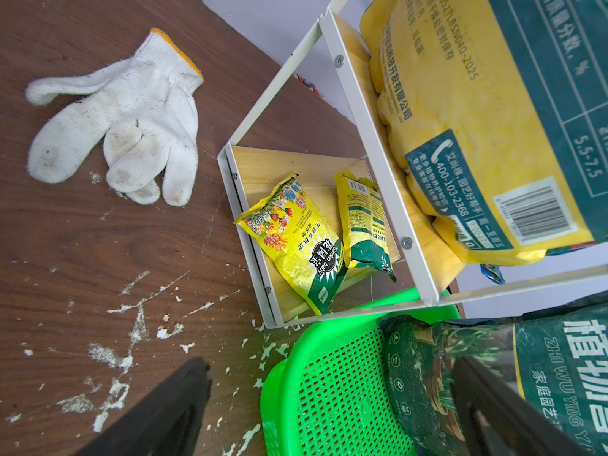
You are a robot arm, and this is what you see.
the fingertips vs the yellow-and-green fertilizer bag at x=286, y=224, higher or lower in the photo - Lower
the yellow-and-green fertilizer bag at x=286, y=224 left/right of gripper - Left
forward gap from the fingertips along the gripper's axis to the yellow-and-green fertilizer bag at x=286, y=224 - 0.190 m
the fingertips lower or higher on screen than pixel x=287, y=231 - Lower
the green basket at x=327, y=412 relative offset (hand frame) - 0.001 m to the right / 0.234 m down / 0.114 m forward
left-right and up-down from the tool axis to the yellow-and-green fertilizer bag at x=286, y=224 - 0.044 m to the left / 0.039 m down
